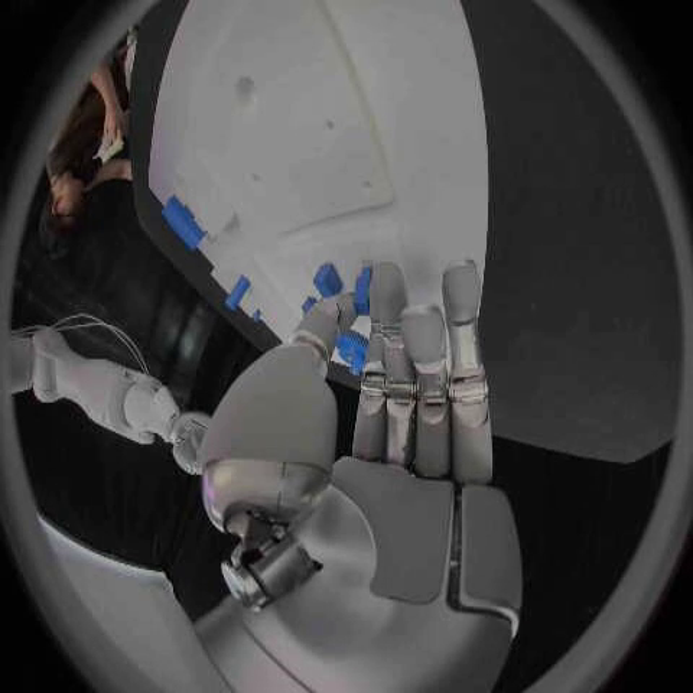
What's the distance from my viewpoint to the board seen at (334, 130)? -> 70 millimeters
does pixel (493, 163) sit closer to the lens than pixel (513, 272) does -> Yes
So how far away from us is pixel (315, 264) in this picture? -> 161 millimeters
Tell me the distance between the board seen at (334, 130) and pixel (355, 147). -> 12 millimeters
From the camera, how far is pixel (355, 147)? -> 74 millimeters
